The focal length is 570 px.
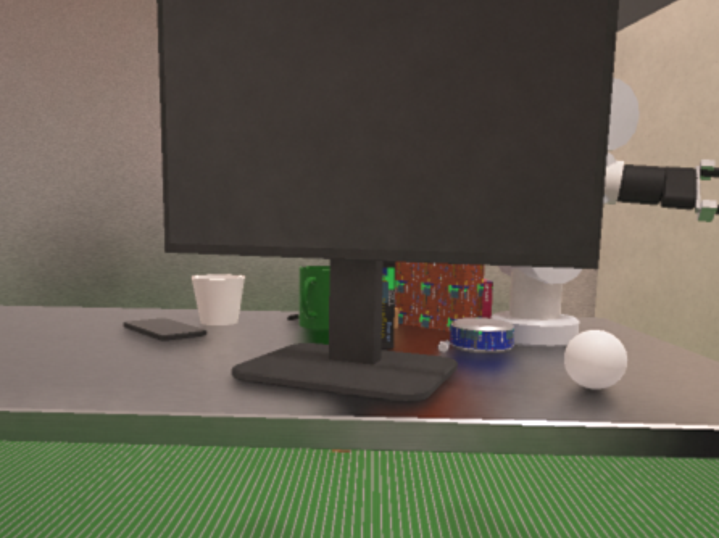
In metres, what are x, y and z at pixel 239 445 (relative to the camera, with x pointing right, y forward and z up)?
(-0.104, 0.483, -0.153)

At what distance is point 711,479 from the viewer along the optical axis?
206.7 centimetres

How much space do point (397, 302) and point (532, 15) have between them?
0.53 m

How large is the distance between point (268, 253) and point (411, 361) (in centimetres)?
20.7

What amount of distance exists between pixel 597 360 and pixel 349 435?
260mm

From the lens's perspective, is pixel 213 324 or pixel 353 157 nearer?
pixel 353 157

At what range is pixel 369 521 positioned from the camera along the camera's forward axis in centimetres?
171.6

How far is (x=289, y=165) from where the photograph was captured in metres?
0.64

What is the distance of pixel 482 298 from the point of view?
3.052ft

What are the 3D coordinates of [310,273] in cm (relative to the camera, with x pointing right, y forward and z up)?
(-7.8, 90.4, -0.7)

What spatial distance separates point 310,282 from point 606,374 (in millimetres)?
463

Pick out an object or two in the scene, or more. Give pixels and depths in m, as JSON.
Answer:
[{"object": "cup", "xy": [218, 298], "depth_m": 0.916}, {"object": "ball", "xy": [595, 360], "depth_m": 0.556}, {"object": "phone", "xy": [165, 329], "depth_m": 0.837}, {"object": "monitor", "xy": [392, 123], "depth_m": 0.596}]

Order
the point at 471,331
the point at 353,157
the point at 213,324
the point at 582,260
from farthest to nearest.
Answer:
1. the point at 213,324
2. the point at 471,331
3. the point at 353,157
4. the point at 582,260

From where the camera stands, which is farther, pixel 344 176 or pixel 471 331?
pixel 471 331

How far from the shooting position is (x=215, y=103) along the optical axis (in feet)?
2.22

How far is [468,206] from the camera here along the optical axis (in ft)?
1.87

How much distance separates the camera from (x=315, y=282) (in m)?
0.90

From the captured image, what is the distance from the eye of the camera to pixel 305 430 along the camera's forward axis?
1.577ft
